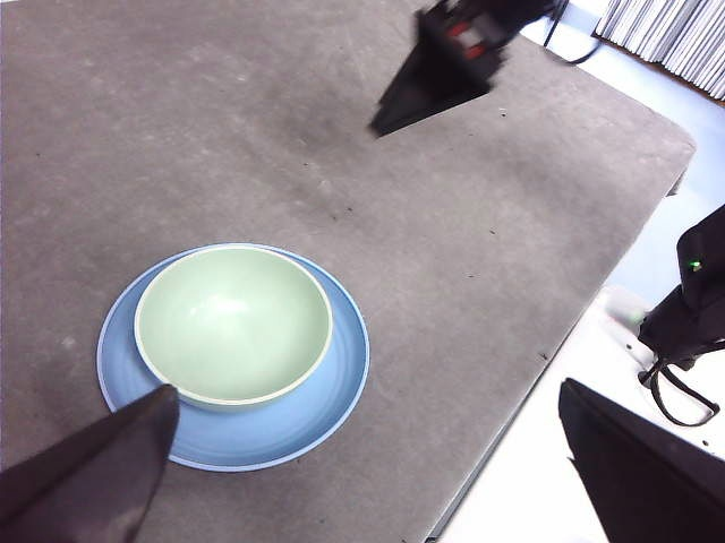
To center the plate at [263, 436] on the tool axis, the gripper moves 8 cm to the left and 17 cm down.
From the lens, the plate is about 37 cm away.
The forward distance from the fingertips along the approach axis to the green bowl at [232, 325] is 28 cm.
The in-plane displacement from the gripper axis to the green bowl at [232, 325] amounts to 12 cm to the left and 12 cm down.
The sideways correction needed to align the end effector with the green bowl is 12 cm to the left.
